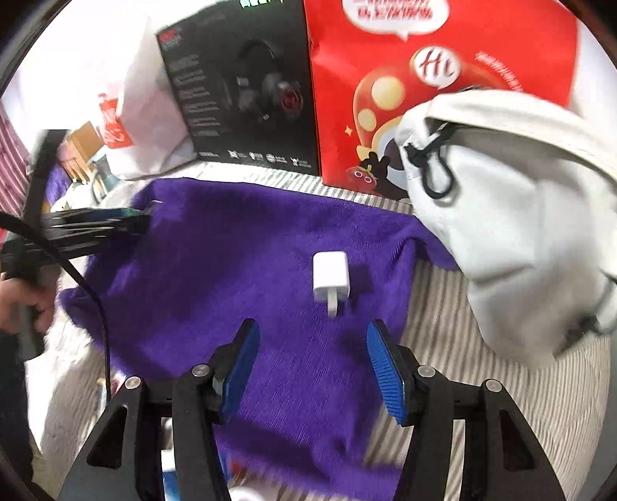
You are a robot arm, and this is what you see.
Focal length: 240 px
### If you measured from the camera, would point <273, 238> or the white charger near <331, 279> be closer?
The white charger near <331, 279>.

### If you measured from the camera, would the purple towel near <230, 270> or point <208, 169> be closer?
The purple towel near <230, 270>.

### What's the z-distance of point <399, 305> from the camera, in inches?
Approx. 5.8 inches.

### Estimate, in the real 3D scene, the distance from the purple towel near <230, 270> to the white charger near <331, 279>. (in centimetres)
Approx. 9.9 centimetres.

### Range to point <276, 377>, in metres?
Approx. 0.157 metres.

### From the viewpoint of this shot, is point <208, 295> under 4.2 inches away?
No.

